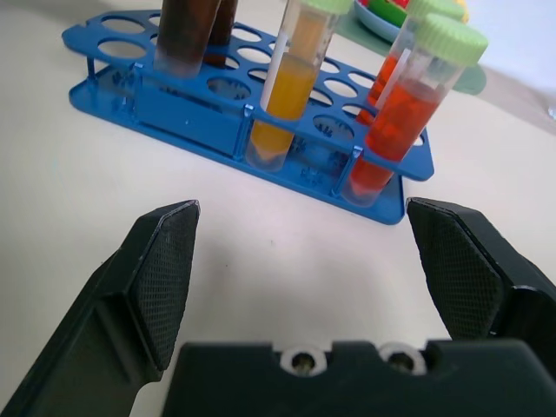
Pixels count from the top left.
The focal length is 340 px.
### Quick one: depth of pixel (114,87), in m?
About 0.242 m.

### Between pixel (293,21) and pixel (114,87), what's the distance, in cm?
About 14.2 cm.

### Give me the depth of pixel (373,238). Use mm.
About 220 mm.

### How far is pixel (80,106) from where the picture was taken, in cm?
About 21.9 cm.

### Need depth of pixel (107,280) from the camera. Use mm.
About 62 mm.

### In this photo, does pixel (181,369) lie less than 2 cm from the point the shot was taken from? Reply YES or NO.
NO.

